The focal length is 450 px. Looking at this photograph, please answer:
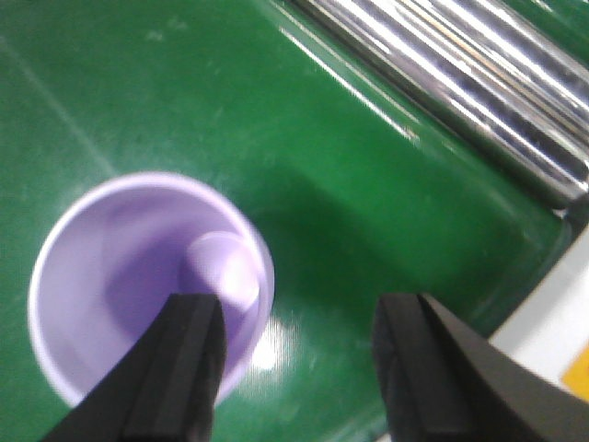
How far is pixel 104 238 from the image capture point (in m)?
0.172

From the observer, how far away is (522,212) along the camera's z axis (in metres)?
0.238

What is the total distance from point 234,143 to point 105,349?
128 millimetres

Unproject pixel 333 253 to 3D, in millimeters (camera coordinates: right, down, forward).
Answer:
(21, 26, 241)

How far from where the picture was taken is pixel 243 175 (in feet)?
0.817

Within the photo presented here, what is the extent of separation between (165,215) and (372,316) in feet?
0.386

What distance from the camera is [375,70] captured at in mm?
251

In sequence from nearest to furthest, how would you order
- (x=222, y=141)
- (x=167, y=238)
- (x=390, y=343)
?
(x=390, y=343) → (x=167, y=238) → (x=222, y=141)

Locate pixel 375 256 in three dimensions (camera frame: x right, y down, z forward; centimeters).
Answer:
(4.3, 2.7, 23.9)

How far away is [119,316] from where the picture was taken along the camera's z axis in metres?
0.179

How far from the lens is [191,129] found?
0.254 metres

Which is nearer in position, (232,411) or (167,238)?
(167,238)

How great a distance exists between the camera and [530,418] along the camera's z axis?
61 mm

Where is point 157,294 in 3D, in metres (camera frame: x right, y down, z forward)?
(-0.062, 0.041, 0.210)

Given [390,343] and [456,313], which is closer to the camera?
[390,343]

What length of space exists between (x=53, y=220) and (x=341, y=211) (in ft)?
0.517

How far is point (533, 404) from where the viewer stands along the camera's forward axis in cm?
6.5

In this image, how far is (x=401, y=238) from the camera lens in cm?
24.0

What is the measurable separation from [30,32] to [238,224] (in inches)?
8.26

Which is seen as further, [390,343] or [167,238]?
[167,238]

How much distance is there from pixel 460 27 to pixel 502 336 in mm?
161

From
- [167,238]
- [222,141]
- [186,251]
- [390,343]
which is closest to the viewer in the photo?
[390,343]
